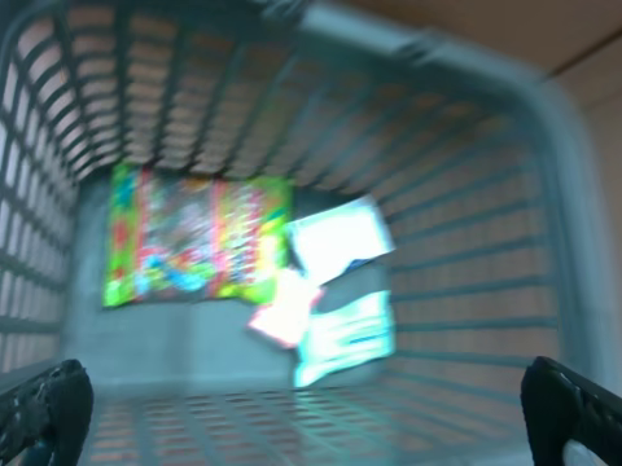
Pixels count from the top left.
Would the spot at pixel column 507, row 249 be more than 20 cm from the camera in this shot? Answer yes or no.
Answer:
yes
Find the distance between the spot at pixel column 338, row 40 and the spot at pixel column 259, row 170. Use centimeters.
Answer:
19.6
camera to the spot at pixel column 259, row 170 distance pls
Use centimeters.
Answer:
45.7
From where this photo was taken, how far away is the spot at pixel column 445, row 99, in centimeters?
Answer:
35.3
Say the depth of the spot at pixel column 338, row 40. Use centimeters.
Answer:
28.7
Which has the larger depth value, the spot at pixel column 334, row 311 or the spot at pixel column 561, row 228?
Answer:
spot at pixel column 334, row 311
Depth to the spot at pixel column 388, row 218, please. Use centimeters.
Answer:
52.7
